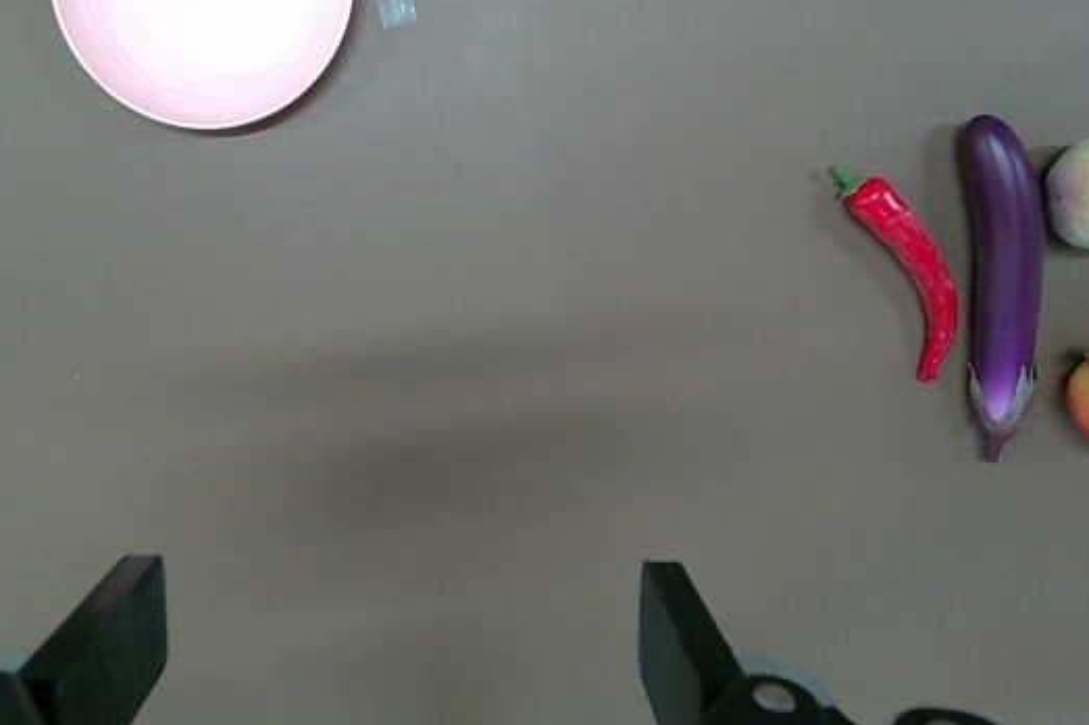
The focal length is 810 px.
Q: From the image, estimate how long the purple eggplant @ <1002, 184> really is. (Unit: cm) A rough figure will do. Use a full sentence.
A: At full length, the purple eggplant @ <1002, 184> measures close to 22 centimetres.
